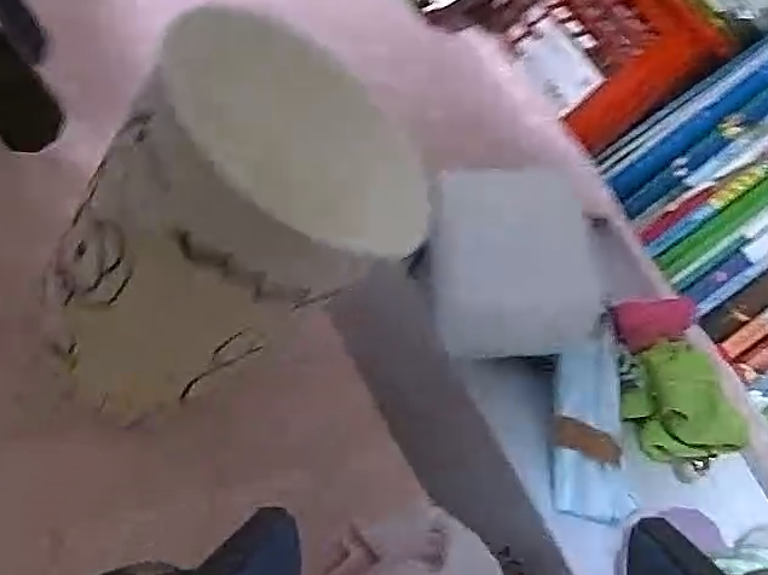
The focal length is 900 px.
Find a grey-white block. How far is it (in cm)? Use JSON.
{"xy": [510, 266], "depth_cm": 31.1}
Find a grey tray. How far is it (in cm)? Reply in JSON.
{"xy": [485, 472], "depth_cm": 27.3}
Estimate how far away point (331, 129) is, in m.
0.20
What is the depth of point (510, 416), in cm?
34.1
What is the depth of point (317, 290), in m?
0.18
